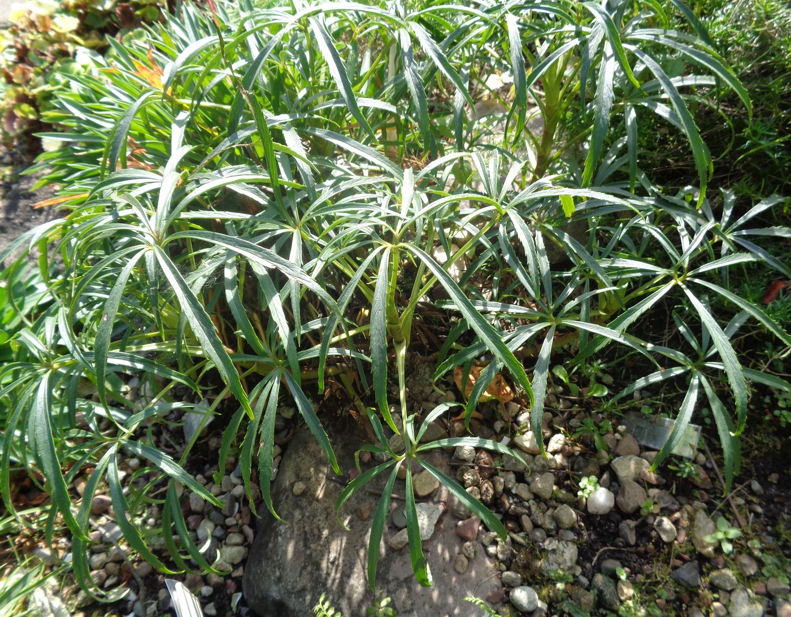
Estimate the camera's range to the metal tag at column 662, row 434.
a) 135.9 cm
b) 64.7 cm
b)

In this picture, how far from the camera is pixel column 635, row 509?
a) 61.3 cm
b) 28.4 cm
a)

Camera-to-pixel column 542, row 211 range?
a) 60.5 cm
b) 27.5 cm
a)

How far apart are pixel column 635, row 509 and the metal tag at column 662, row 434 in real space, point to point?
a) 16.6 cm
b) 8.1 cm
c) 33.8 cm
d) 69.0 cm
b)

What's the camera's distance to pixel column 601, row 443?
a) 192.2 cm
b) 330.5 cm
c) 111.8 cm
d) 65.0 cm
d)

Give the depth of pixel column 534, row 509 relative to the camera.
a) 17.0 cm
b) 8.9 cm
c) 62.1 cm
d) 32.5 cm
c)

